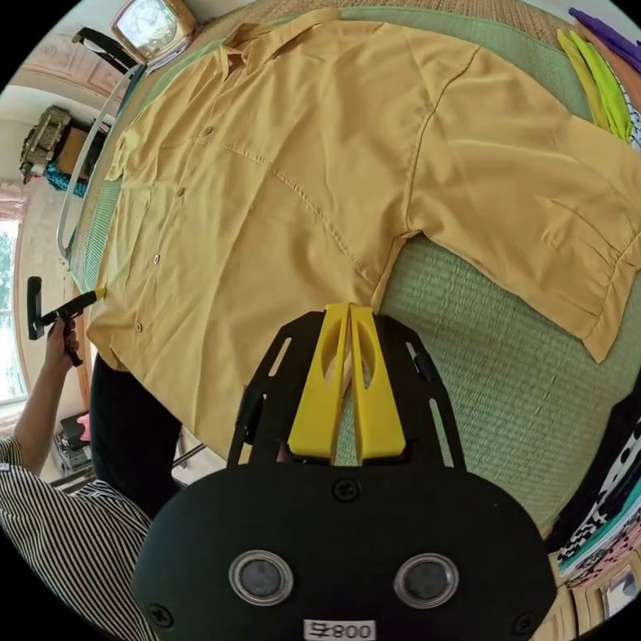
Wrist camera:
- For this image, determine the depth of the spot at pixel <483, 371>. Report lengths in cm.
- 13.3 centimeters
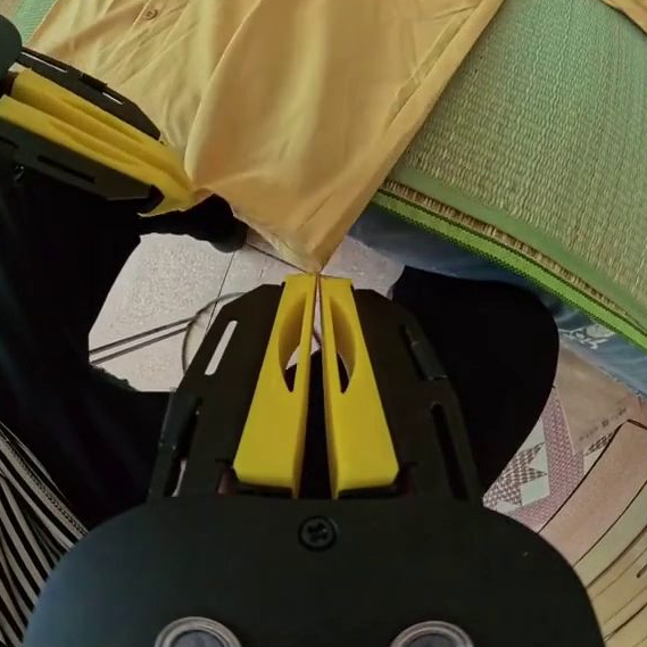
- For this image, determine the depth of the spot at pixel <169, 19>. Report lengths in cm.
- 17.4 centimeters
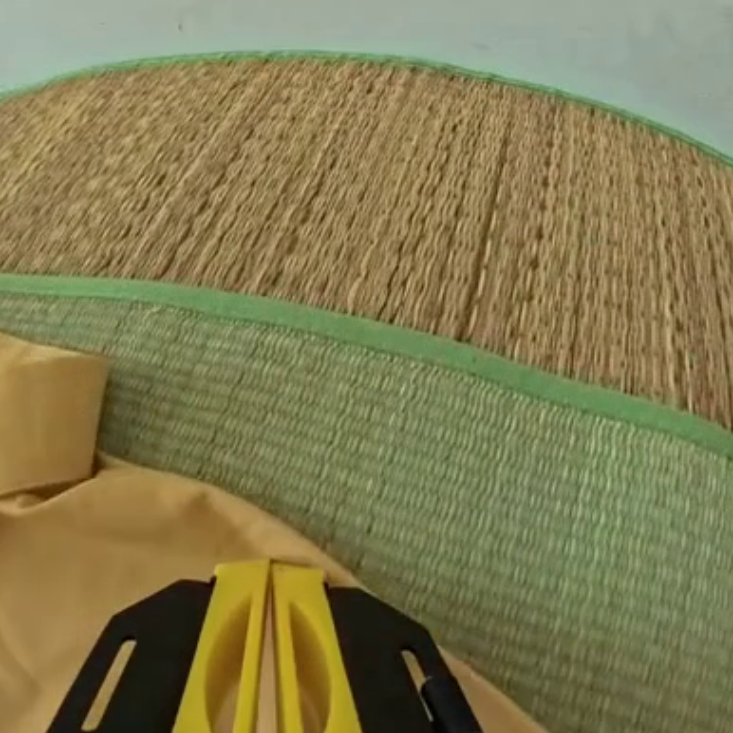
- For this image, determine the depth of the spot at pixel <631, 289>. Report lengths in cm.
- 23.0 centimeters
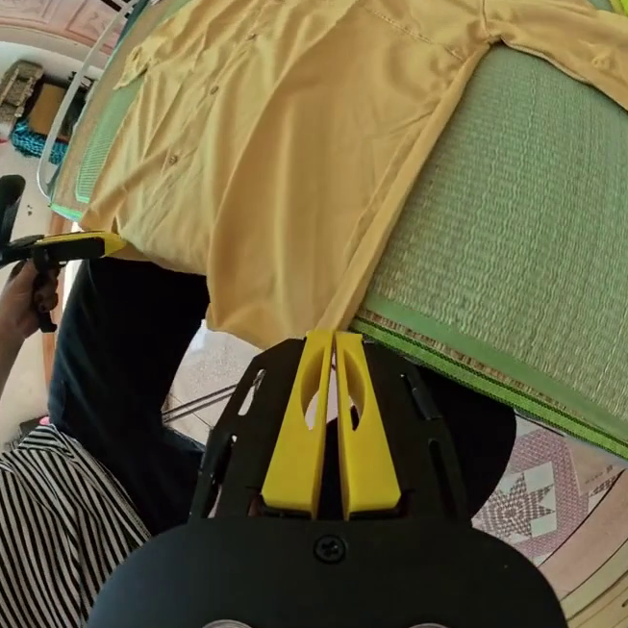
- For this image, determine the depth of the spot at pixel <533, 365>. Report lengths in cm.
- 13.4 centimeters
